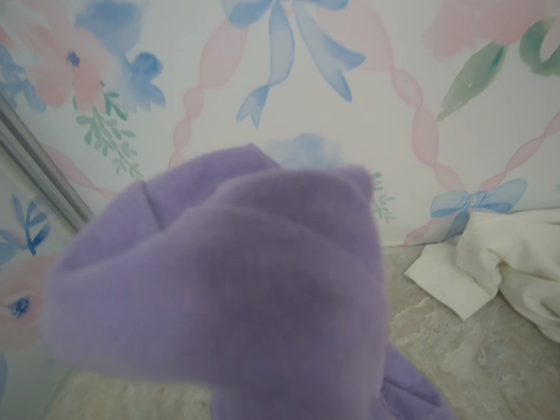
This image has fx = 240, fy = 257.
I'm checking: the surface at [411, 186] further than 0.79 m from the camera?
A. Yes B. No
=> B
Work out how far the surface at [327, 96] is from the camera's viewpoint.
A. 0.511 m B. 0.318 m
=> B
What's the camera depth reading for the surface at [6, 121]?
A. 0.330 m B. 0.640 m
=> A
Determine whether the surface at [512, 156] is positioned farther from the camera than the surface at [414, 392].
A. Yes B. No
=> A
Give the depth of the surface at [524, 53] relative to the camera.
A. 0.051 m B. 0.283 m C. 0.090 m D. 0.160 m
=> B
